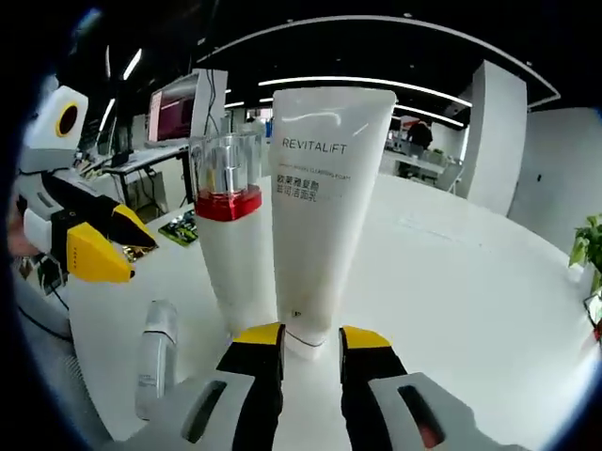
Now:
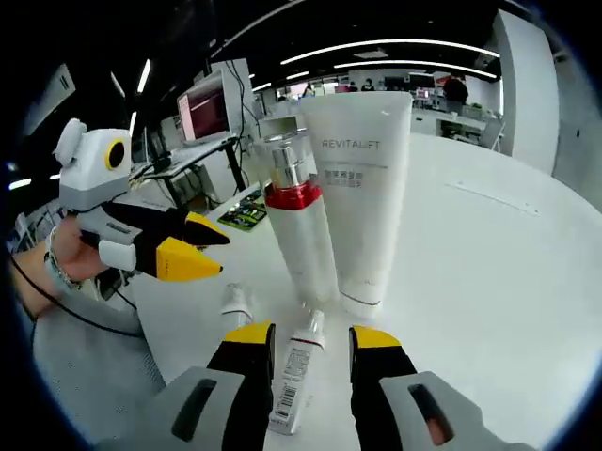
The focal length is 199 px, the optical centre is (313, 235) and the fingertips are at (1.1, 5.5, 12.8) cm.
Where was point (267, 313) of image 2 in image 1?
[191, 338]
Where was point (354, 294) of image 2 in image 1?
[294, 330]
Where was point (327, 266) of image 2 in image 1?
[259, 294]
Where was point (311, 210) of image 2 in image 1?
[245, 224]
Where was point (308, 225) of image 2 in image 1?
[239, 241]
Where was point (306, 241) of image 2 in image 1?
[234, 262]
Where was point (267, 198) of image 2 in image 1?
[198, 205]
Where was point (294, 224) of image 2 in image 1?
[223, 238]
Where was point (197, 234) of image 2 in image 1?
[122, 231]
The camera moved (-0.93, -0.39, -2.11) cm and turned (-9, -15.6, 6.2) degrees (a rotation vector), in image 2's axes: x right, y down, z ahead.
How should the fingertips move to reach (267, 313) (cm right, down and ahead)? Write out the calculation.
Same point in image 1: (191, 338)
Lens distortion: too large to triangulate
Depth by eye ≈ 20.1 cm
Right of the camera ≈ -5.0 cm
Down from the camera ≈ 8.5 cm
Offset = (right, down, depth) - fingertips = (-5.0, 8.5, 20.1) - (1.1, 5.5, 12.8) = (-6.1, 3.0, 7.3) cm
Between the fingers? no
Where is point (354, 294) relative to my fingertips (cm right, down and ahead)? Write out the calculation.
Same point in image 1: (294, 330)
Lens distortion: small
With the camera's turn undone = (294, 330) rotated by (9, 15.6, -6.2) degrees = (357, 294)
Parallax in x = 357 - 354 = 3 px, too small to triangulate
Depth by eye ≈ 16.2 cm
Right of the camera ≈ 3.5 cm
Down from the camera ≈ 5.1 cm
Offset = (right, down, depth) - fingertips = (3.5, 5.1, 16.2) - (1.1, 5.5, 12.8) = (2.4, -0.4, 3.4) cm
Between the fingers? no
